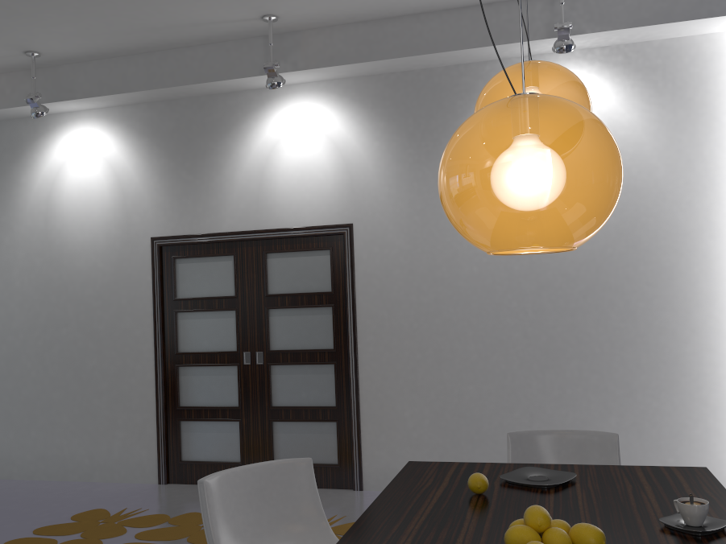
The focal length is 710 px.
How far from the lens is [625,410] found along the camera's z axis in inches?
196

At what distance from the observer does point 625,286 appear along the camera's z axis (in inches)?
198

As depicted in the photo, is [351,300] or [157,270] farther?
[157,270]

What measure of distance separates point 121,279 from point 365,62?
274cm

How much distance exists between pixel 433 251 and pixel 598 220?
13.3 feet

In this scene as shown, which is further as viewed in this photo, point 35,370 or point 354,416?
point 35,370

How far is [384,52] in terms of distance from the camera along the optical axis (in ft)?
17.1

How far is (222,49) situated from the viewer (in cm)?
555

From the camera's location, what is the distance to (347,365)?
18.2ft

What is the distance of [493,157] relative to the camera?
4.20 ft

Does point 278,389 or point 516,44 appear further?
point 278,389

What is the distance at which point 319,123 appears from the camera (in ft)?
18.5

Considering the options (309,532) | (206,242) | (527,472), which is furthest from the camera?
(206,242)

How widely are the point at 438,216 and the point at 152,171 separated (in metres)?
2.46

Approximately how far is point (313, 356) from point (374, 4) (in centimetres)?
265

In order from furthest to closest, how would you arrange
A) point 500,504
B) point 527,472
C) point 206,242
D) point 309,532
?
point 206,242 > point 309,532 > point 527,472 > point 500,504

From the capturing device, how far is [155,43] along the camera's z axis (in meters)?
5.52

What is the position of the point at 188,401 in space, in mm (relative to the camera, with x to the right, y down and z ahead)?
(-1442, 1079, 5903)

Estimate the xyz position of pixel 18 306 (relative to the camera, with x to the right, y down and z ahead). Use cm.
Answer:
(-305, 30, 632)

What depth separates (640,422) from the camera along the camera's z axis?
496cm

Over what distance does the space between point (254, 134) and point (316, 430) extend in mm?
2417

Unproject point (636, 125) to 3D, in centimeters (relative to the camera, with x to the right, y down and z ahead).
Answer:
(192, -103, 504)

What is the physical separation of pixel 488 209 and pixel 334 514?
13.1 feet
